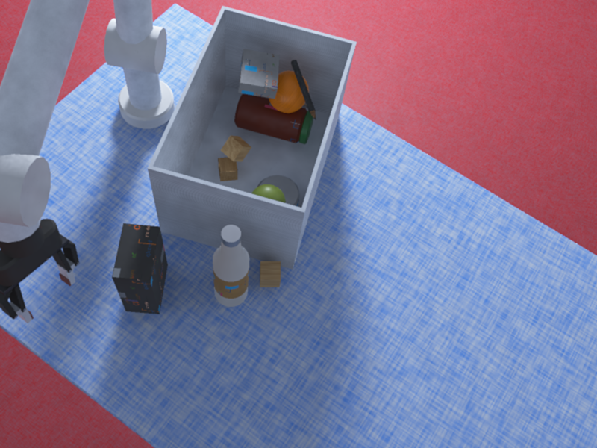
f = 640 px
distance between the cube near 227,169 and pixel 298,123 ... 0.6 ft
the block near 269,274 z distance from camera ... 3.8 ft
nearest pick (the bottle near 230,268, the cube near 227,169) ... the bottle
deeper of pixel 202,395 and the jar near 272,119 ... the jar near 272,119
camera depth of pixel 411,285 ... 4.0 ft
pixel 50,78 distance to camera ... 2.6 ft
pixel 122,123 z distance from camera ... 4.3 ft
3D dist the jar near 272,119 to the bottle near 230,268 ... 1.3 ft
